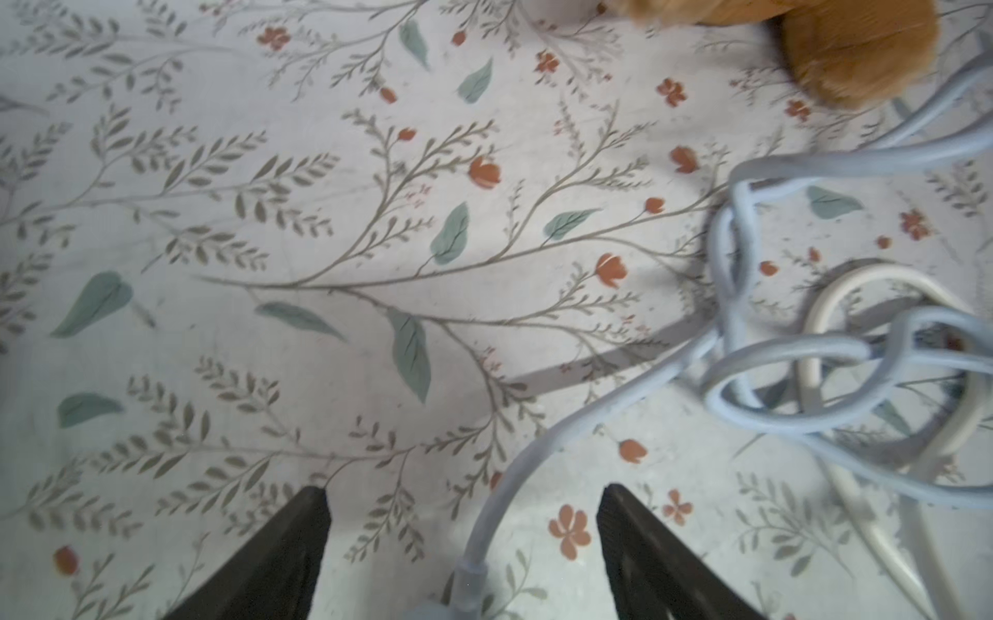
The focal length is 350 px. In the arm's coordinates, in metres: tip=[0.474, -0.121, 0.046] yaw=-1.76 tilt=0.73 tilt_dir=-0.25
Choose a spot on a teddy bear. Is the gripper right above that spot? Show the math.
Teddy bear: at (856, 46)
Going straight down, the gripper lands at: (467, 477)
Gap right in the picture ~ 0.187 m
Gap up in the picture ~ 0.181 m
Picture right, in the arm's axes = (cos(yaw), sin(yaw)) = (cos(-1.76), sin(-1.76)) = (-0.188, -0.982)
Picture up, in the arm's axes = (-sin(yaw), cos(yaw)) = (0.982, -0.188)
Move = gap right * picture right + gap up * picture up = 0.187 * (-0.188, -0.982) + 0.181 * (0.982, -0.188) = (0.143, -0.218) m
Goal = tip + move = (0.474, -0.121) + (0.143, -0.218) = (0.617, -0.339) m
Length of the move = sqrt(0.143**2 + (-0.218)**2) = 0.261 m
Lined up (within 0.02 m)? 0.261 >= 0.02, so no
